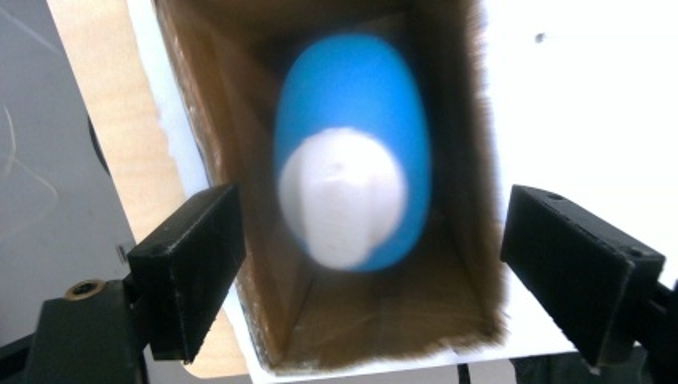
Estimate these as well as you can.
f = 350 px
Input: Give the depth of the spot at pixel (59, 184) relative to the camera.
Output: 112.9 cm
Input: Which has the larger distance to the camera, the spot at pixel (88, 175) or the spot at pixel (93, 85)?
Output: The spot at pixel (88, 175)
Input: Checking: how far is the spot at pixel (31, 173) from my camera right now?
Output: 113.4 cm
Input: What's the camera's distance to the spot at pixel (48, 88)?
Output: 106.1 cm
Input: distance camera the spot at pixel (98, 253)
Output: 117.0 cm
